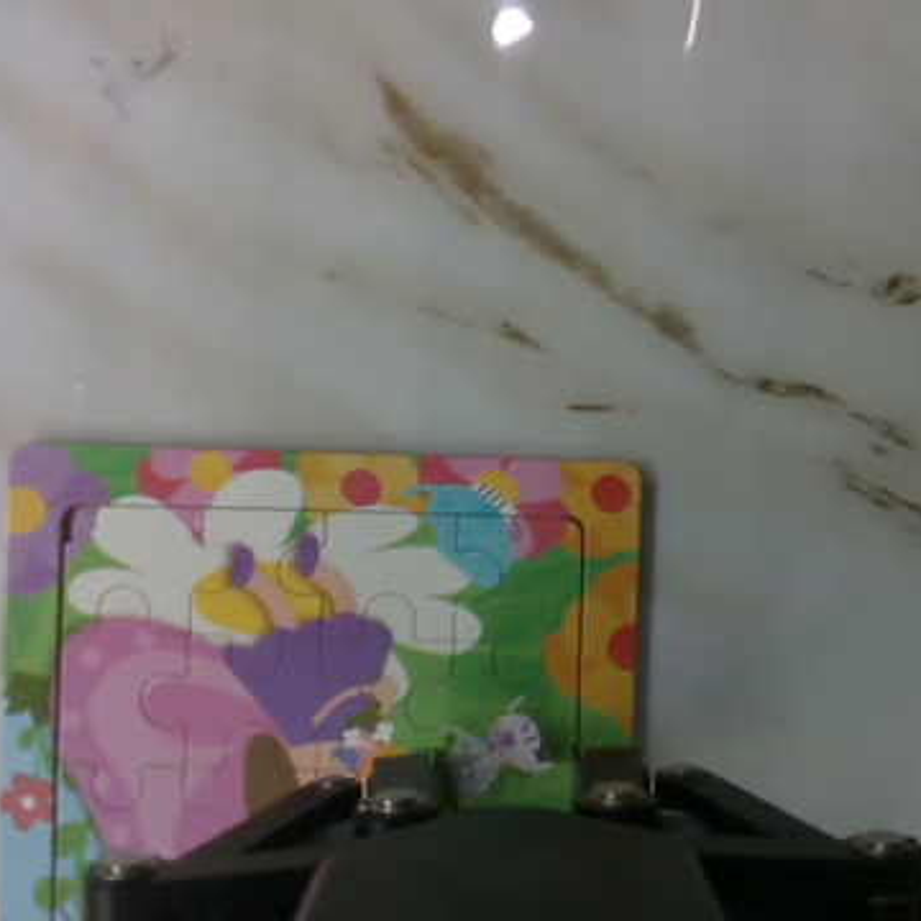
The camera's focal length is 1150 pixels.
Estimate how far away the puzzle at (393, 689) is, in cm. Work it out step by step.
True size ≈ 14.7 cm
Opposite edges: (6, 680), (633, 696)
Apparent size = √((633 - 6)² + (696 - 680)²) = 627 px
Distance from the camera = focal length · true size / apparent size = 1150 · 14.7 / 627 = 27.0 cm
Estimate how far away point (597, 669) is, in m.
0.269
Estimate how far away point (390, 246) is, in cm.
27.4
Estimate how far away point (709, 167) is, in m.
0.272
